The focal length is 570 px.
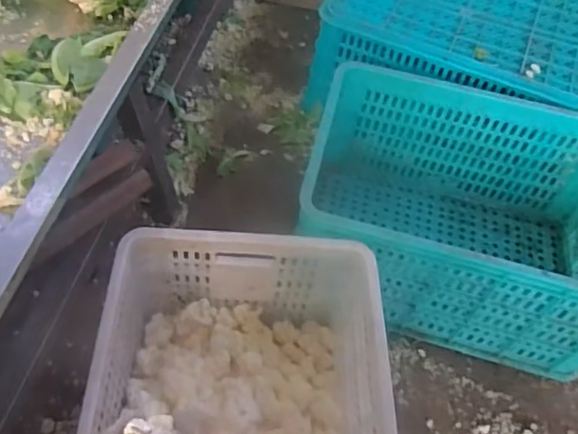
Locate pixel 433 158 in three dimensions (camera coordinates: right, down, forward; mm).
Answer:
(271, -114, 1123)

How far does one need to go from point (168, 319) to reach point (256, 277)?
15.7 cm

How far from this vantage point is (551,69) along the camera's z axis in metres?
1.047

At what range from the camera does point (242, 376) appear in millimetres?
841

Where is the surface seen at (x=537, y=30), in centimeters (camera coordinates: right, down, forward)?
(46.2, -35.1, 110.5)

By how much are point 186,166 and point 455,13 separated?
60.7cm

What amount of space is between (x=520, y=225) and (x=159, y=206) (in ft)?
2.281

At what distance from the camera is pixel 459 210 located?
116.4cm

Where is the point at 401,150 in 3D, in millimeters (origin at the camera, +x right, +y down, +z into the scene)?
(213, -129, 1122)

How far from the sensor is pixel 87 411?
64.7 cm

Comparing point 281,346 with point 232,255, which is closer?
point 232,255

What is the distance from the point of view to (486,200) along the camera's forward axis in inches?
45.63

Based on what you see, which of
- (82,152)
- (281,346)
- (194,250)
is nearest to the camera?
(82,152)

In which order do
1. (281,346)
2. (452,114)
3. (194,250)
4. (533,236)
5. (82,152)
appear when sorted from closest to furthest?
(82,152), (194,250), (281,346), (452,114), (533,236)

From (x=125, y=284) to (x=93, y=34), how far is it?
36.7 cm

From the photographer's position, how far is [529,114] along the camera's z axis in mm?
1017

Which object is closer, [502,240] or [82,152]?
[82,152]

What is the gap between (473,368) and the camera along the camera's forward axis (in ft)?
3.326

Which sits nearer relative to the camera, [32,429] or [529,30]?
[32,429]

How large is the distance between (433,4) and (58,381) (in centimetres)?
97.0

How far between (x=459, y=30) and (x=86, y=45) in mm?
688

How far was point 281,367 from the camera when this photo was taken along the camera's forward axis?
88.0 centimetres

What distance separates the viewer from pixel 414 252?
0.861 metres
